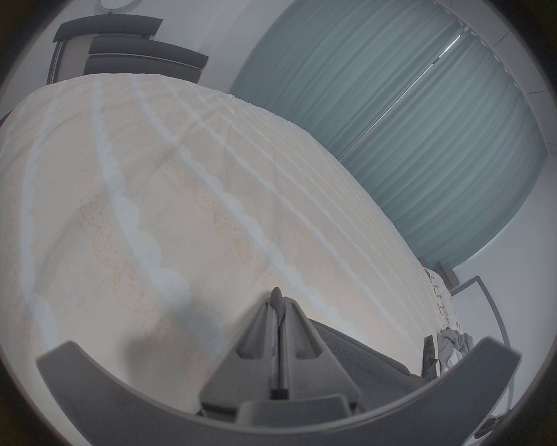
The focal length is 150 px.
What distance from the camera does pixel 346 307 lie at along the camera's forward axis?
0.474 feet

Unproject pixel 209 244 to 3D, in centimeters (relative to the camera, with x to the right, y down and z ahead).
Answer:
(-4.9, 1.5, 10.1)

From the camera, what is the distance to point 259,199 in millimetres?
166

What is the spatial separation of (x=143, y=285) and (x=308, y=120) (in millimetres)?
1618

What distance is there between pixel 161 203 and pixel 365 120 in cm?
153.1

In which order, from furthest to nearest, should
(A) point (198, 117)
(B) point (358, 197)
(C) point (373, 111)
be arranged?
(C) point (373, 111), (B) point (358, 197), (A) point (198, 117)

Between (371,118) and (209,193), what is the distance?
1.50m

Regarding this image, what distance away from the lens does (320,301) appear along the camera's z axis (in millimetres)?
129

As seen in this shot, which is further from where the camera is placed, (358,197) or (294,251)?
(358,197)

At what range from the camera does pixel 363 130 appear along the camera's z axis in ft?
3.52

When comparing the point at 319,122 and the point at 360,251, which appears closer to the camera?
the point at 360,251

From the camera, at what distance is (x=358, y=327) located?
135 millimetres

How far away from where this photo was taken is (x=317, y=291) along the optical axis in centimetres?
13.5

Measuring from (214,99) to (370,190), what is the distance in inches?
54.32

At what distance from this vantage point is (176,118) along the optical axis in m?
0.17

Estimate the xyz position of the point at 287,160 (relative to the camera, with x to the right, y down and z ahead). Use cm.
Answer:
(2.1, -13.4, 30.9)

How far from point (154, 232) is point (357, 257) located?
0.27 m

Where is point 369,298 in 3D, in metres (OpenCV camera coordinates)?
(0.131, 0.108, 0.181)

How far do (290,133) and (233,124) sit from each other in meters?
0.35

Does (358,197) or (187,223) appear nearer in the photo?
(187,223)

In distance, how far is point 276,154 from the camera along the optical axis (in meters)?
0.30

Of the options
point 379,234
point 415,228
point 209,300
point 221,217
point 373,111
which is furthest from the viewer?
point 415,228

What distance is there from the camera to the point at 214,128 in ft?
0.71
